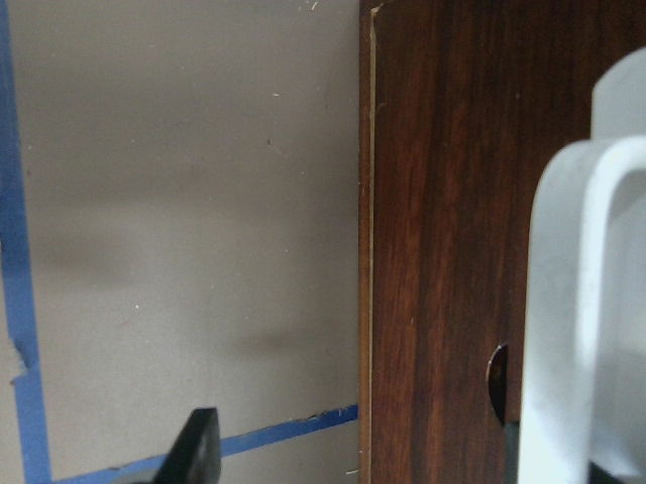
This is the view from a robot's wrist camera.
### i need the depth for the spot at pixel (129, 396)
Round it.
Somewhere near 21 centimeters.

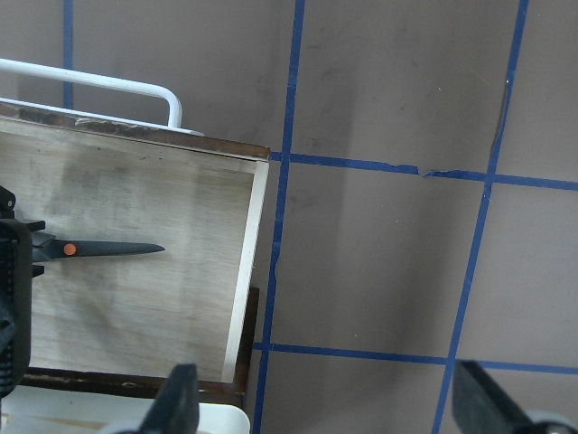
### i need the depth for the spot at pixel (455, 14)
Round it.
Somewhere near 44 centimeters.

